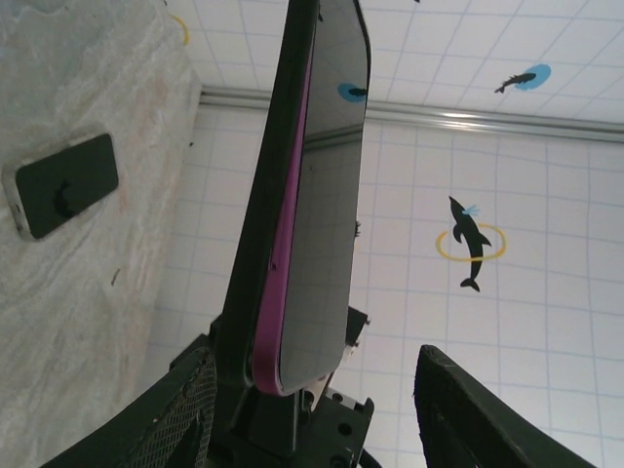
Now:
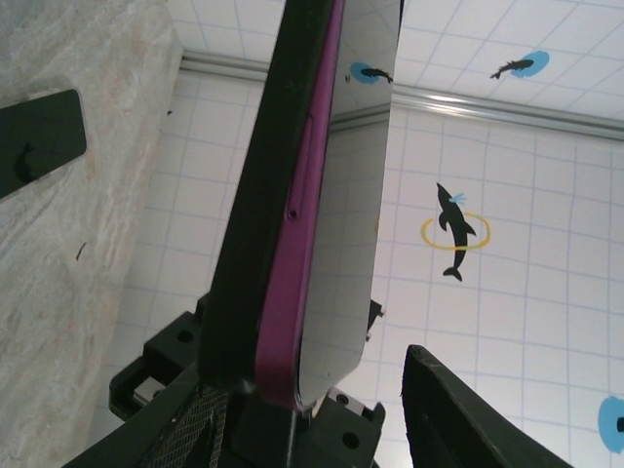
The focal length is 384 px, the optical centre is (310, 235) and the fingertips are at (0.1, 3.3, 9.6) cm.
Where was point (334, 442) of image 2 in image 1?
[331, 430]
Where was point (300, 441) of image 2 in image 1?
[303, 430]
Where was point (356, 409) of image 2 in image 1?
[349, 404]
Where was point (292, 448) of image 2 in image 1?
[296, 436]
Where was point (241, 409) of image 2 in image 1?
[255, 405]
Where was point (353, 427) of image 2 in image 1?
[347, 419]
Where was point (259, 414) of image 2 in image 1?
[269, 409]
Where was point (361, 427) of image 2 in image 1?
[353, 418]
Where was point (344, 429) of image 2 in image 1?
[339, 421]
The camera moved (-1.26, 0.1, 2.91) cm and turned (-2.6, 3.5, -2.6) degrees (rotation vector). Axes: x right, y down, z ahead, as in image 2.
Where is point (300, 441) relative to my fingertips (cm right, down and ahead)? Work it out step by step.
In image 1: (303, 430)
Lens distortion: small
Without the rotation = (303, 430) rotated by (2.6, -3.5, 2.6) degrees = (272, 408)
Parallax in y = 408 - 441 = -33 px
Pixels from centre = 408 - 235 = 173 px
Depth = (focal length * move down - pixels from centre * move ahead) / parallax = (384 * 0.1 - 173 * 2.91) / (-33) = (38.4 - 503.43) / (-33) = -465.03 / (-33) = 14.1 cm
Right of the camera = (x - centre x) * depth / focal length = (300 - 310) * 14.1 / 384 = -0.4 cm
Down from the camera = (y - centre y) * depth / focal length = (441 - 235) * 14.1 / 384 = 7.6 cm
Offset = (right, down, depth) - fingertips = (-0.4, 7.6, 14.1) - (0.1, 3.3, 9.6) = (-0.5, 4.3, 4.5) cm
Between the fingers? no
